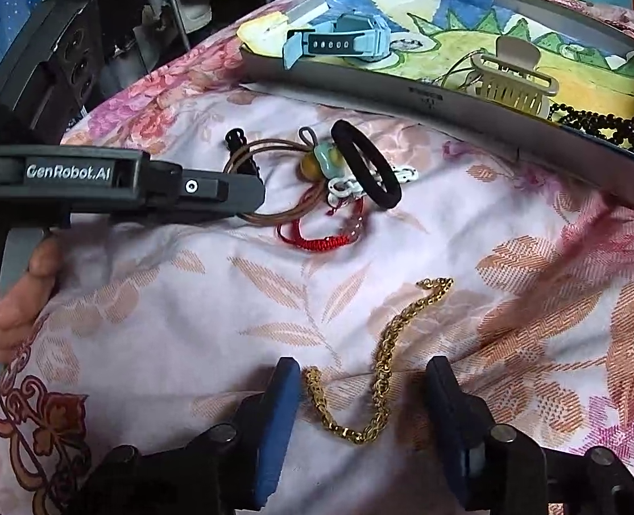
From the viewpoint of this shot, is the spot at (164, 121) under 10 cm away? no
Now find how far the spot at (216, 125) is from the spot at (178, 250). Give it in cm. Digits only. 14.0
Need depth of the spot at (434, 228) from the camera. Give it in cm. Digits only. 17.4
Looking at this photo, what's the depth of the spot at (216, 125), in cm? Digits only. 24.5
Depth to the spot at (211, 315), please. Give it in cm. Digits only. 13.0
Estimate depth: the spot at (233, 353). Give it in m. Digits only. 0.124
